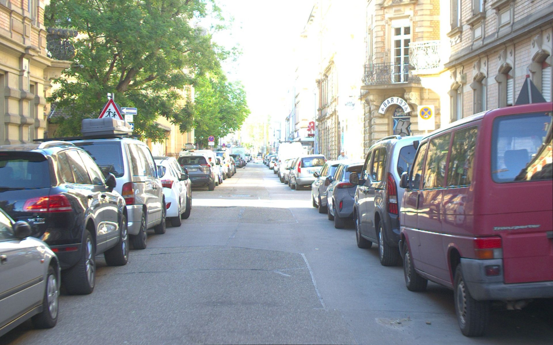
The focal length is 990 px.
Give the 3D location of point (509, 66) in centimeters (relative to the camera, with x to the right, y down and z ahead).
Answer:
(539, -234, 2262)

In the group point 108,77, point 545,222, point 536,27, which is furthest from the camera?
point 108,77

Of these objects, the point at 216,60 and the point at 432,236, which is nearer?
the point at 432,236

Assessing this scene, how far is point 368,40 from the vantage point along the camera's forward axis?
54303mm

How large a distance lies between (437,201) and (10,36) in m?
16.2

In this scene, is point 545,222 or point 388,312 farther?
point 388,312

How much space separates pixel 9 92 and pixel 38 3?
10.5 feet

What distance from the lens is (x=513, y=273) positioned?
7774 millimetres

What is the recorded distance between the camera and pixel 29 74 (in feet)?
85.5

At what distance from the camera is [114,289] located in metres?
11.4

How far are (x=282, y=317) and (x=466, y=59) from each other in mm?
18740

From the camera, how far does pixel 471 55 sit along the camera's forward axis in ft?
87.7

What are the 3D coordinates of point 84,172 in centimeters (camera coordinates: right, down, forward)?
(-219, 4, 1139)

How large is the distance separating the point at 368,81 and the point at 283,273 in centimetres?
4325

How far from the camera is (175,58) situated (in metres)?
45.3

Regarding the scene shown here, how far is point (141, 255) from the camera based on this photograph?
50.2 feet

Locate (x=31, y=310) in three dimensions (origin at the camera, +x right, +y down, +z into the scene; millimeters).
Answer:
(-1945, 1125, 7905)

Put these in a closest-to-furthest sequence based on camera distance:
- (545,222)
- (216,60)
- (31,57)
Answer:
(545,222), (31,57), (216,60)

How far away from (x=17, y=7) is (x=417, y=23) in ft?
77.7

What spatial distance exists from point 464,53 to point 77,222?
63.7 feet

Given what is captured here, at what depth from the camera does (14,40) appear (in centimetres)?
2371

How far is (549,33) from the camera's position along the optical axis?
1926cm

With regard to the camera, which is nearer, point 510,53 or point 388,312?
point 388,312
